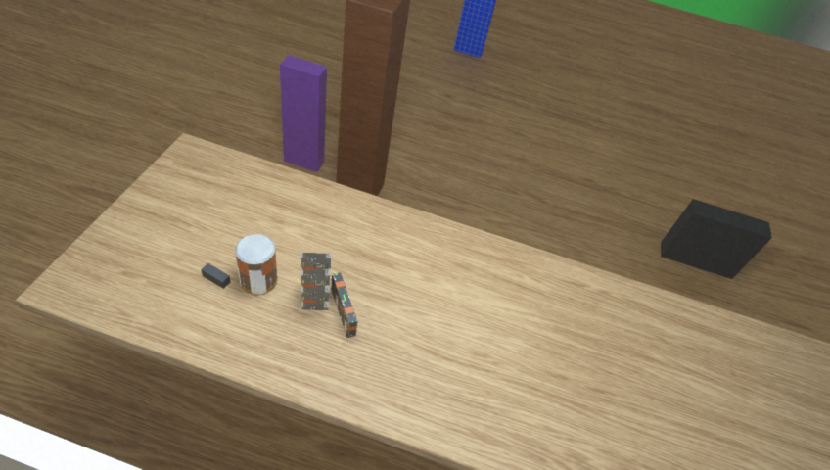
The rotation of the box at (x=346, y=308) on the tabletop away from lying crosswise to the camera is 69 degrees.
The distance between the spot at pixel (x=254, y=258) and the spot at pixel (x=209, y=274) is 13.1 centimeters.
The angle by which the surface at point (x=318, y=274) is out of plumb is 0 degrees.
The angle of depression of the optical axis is 48 degrees.
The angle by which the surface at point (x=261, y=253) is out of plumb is 89 degrees.
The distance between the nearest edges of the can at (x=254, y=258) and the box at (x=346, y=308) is 11.1 centimeters.
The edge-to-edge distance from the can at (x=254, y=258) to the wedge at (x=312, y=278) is 5.3 centimeters.
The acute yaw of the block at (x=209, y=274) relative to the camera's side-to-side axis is 29 degrees.
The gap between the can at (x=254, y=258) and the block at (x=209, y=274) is 1.8 centimeters.
